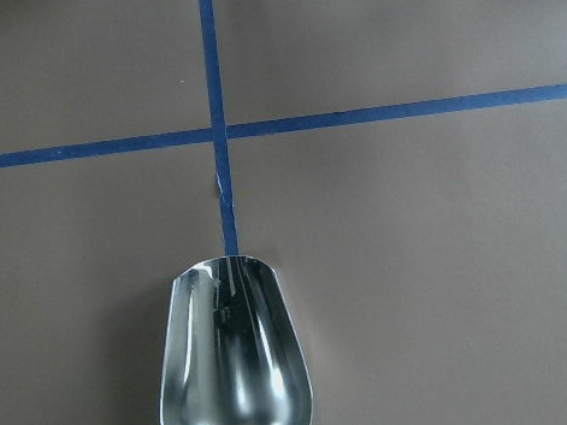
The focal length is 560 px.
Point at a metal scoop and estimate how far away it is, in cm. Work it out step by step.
Position in the image: (236, 399)
Opposite edges: (161, 381), (308, 381)
Size in pixels = 308 - 161 = 147 px
Physical size ≈ 9.5 cm
Distance = focal length · physical size / size in pixels = 560 · 9.5 / 147 = 36.2 cm
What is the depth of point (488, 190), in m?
0.395
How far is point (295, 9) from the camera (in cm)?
40.8
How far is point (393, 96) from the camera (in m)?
0.402
